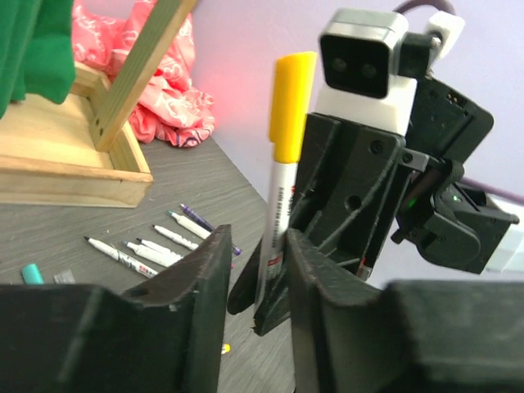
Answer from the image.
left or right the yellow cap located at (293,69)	Right
